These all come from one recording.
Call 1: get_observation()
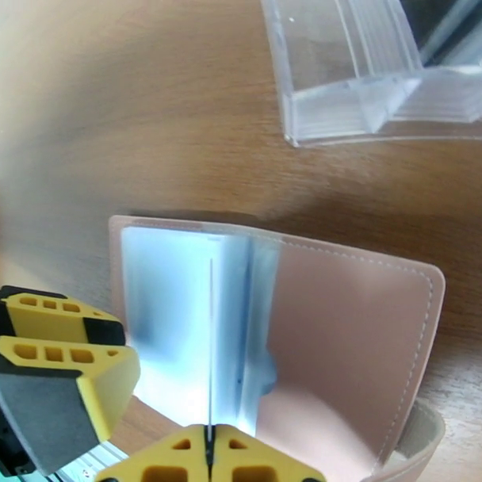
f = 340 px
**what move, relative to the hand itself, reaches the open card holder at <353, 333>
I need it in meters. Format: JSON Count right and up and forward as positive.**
{"right_m": 0.037, "up_m": 0.024, "forward_m": 0.015}

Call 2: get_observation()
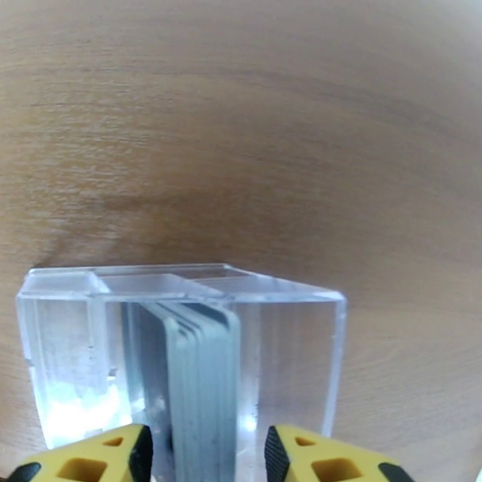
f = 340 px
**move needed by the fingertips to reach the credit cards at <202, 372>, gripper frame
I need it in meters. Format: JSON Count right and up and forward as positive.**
{"right_m": -0.006, "up_m": 0.028, "forward_m": -0.002}

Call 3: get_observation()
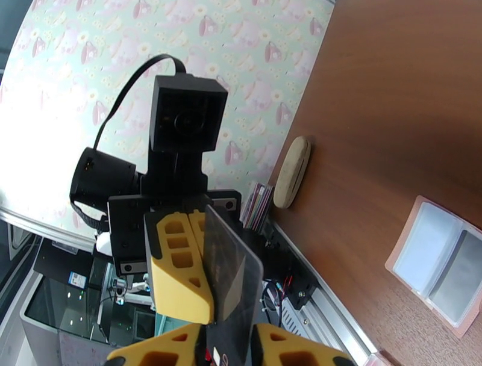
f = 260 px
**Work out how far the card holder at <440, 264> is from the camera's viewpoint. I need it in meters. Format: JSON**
{"estimate_m": 0.199}

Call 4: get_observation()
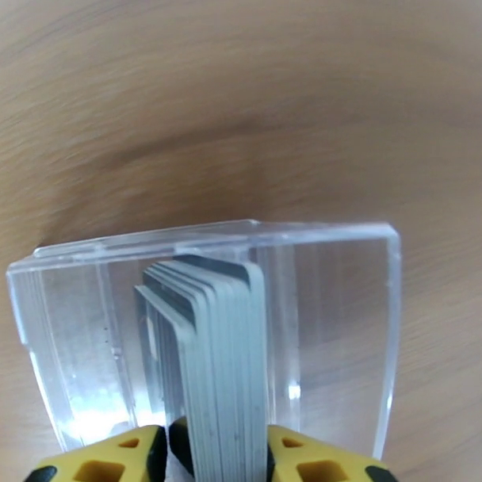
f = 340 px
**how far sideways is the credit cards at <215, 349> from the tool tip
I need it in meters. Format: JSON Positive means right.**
{"right_m": -0.003}

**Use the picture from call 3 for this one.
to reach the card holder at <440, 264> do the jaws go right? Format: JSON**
{"estimate": true}

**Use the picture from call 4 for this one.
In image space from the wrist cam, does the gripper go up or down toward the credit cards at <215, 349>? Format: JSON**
{"estimate": "up"}

